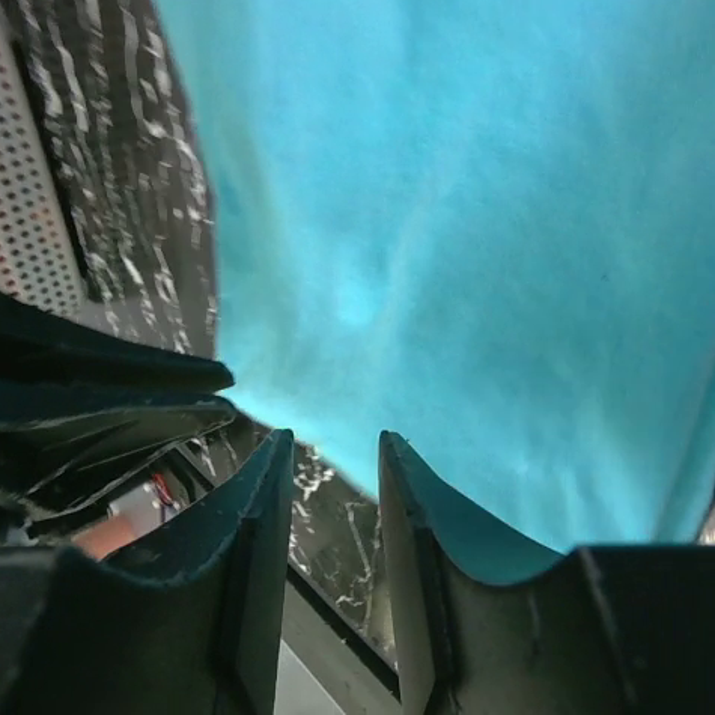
Is the gap between the fingertips and the turquoise cloth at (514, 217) smaller than 16 centimetres?
yes
